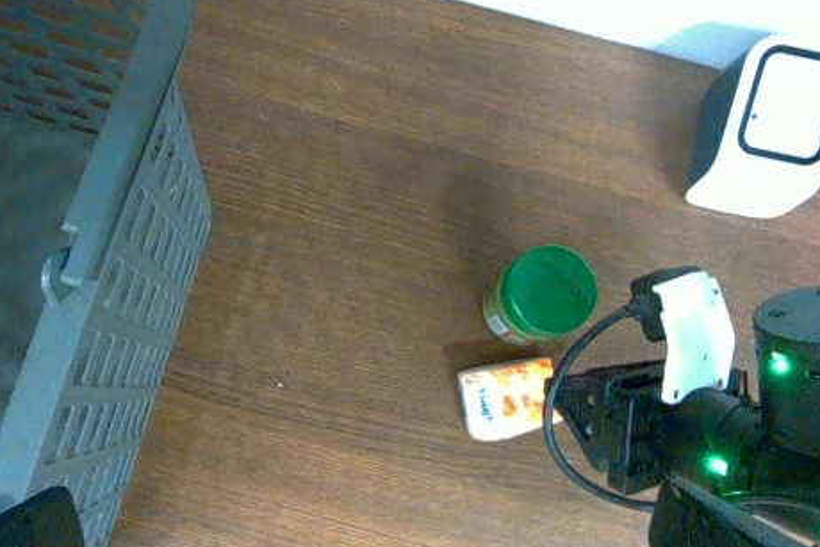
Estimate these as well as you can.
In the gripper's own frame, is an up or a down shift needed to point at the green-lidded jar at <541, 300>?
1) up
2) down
2)
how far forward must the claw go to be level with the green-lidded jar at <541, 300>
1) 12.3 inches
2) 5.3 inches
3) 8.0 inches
1)
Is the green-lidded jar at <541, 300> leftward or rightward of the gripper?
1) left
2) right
2)
